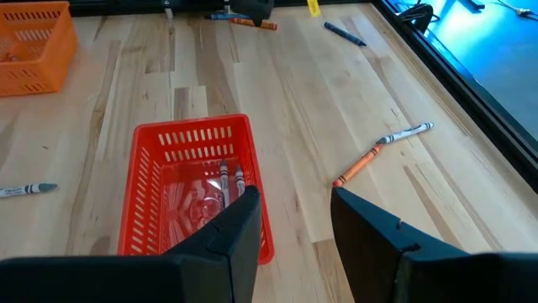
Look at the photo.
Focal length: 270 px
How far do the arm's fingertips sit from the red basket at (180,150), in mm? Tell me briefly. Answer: About 219 millimetres from the red basket at (180,150).
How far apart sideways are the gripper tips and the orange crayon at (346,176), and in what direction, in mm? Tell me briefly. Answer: Roughly 70 millimetres right.
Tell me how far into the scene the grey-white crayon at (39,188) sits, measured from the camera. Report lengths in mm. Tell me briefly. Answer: I'd say 281 millimetres.
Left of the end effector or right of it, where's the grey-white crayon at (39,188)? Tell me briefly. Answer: I'm going with left.
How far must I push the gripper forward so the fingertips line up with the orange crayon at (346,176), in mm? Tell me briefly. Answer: 183 millimetres more.
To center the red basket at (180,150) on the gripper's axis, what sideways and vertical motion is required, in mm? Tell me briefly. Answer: The gripper should go 114 millimetres left and 46 millimetres down.
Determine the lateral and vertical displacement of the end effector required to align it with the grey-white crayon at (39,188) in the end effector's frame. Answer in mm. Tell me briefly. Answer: The gripper should go 256 millimetres left and 78 millimetres down.
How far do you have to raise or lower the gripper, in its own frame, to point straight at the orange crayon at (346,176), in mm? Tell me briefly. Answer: Shift 78 millimetres down.
